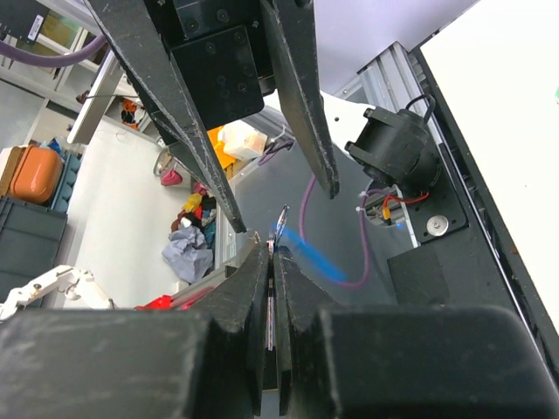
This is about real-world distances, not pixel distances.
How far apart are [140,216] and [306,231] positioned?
2065mm

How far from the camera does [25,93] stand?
248.4 centimetres

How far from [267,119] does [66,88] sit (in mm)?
2440

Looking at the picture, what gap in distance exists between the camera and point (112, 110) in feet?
8.796

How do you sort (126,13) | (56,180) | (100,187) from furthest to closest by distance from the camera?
(100,187)
(56,180)
(126,13)

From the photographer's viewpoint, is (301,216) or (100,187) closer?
(301,216)

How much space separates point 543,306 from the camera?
35.8cm

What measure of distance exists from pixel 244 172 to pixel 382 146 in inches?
21.33

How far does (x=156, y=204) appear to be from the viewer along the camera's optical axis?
257.8cm

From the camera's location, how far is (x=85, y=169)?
2336 mm

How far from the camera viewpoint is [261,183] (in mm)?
834

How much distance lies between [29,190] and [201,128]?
2281mm

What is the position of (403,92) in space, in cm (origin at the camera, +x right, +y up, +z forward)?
(21.7, 20.0, 59.2)

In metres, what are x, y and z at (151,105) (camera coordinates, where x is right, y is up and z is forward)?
(-0.059, 0.048, 0.160)

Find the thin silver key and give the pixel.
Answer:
(271, 322)

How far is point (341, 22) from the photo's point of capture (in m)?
0.601

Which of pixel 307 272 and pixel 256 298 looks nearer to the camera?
pixel 256 298

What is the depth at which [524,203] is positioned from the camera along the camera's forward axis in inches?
15.75
